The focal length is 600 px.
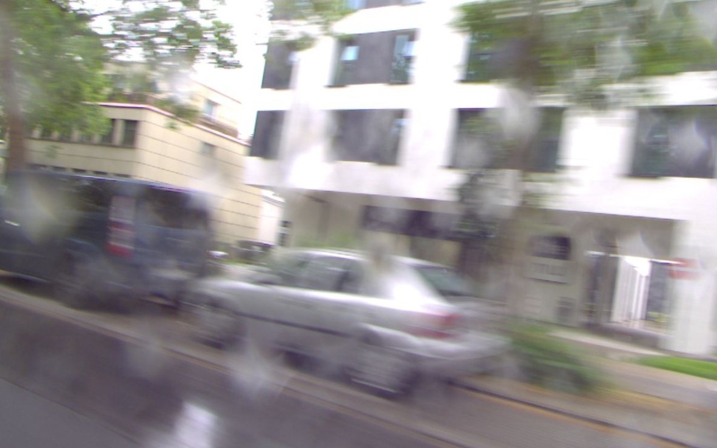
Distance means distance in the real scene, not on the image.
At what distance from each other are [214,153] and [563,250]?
2398cm

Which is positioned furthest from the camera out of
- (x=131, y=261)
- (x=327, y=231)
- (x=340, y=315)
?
(x=327, y=231)

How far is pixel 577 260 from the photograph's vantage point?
20810 mm

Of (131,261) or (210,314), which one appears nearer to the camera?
(210,314)

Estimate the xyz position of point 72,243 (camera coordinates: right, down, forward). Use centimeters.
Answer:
(-423, 30, 984)

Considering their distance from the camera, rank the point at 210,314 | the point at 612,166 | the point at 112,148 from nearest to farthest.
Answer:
the point at 210,314, the point at 612,166, the point at 112,148

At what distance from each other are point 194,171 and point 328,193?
11309 millimetres

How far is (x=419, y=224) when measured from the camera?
25628 mm

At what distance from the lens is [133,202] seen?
9.34m

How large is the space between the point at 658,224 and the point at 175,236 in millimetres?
15944

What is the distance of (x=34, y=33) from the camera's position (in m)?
16.6

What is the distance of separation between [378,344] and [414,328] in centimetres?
48

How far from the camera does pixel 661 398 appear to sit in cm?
801

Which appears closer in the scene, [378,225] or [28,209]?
[28,209]

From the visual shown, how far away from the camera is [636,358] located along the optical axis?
12.6m

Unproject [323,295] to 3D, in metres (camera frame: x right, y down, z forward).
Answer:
(-0.37, 0.79, 6.93)

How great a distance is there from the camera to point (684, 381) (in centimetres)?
1013

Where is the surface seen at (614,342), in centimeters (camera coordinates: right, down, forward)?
(771, 345, 1714)

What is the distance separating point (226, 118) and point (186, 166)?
224 inches

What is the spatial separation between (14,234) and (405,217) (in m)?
17.1

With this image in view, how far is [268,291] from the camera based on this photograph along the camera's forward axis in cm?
741

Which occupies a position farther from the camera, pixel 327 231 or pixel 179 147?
pixel 179 147

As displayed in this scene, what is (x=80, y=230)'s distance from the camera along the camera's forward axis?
9667 millimetres
